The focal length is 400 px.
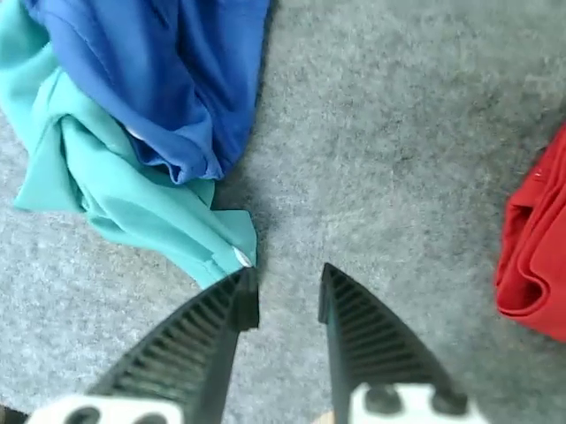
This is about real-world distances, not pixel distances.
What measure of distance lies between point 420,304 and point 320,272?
63 mm

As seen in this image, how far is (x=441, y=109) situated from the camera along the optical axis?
0.739 feet

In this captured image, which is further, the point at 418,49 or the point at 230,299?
the point at 418,49

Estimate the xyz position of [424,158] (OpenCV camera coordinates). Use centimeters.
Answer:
(8.2, -3.2, 23.0)

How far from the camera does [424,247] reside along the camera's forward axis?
0.237 m

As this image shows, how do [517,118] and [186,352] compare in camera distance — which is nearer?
[186,352]

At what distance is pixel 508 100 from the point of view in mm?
221

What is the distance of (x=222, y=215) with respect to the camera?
0.221 meters

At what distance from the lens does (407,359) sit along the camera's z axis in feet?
0.294

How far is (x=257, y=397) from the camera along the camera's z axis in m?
0.262

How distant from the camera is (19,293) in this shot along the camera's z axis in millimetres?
270

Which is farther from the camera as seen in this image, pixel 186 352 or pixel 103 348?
pixel 103 348

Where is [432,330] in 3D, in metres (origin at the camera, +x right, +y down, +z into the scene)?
(0.091, 0.071, 0.244)

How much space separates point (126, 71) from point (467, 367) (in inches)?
9.79

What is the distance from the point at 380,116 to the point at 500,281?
0.118 metres

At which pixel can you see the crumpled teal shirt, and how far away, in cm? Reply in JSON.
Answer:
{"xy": [115, 194], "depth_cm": 17.4}

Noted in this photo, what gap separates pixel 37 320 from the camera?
0.889 feet

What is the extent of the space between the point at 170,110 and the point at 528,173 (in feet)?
0.653
